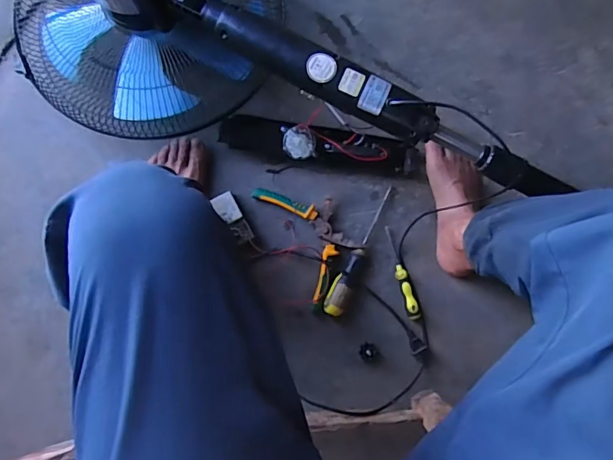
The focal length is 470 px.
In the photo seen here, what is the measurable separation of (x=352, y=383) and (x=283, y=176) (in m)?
0.35

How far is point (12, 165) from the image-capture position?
69.9cm

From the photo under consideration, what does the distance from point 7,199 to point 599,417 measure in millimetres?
742

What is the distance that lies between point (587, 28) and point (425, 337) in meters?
0.65

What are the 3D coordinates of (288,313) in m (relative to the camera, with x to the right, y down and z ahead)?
(-0.028, 0.130, 0.745)

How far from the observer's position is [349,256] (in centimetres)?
74.7

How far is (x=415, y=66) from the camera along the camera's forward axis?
814 mm

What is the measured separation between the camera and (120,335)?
0.29 meters

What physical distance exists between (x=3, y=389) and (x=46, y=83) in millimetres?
443

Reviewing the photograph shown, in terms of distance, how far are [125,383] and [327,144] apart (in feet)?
1.71

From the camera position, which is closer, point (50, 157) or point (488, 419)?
point (488, 419)

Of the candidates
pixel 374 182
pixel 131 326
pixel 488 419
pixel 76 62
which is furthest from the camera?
pixel 374 182

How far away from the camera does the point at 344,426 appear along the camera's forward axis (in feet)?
2.23

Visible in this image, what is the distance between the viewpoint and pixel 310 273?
0.74 meters

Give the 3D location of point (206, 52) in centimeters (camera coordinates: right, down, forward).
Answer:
(-14.6, -26.1, 68.0)

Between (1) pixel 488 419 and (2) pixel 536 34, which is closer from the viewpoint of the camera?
(1) pixel 488 419

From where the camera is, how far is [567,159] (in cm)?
81.2

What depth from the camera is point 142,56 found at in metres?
0.69

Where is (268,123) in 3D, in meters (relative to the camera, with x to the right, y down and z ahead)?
(-0.058, -0.166, 0.720)

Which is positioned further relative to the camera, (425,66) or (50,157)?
(425,66)

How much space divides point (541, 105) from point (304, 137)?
1.458ft

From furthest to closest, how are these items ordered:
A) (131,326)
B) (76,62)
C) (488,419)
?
(76,62) → (488,419) → (131,326)

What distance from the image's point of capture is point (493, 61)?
824mm
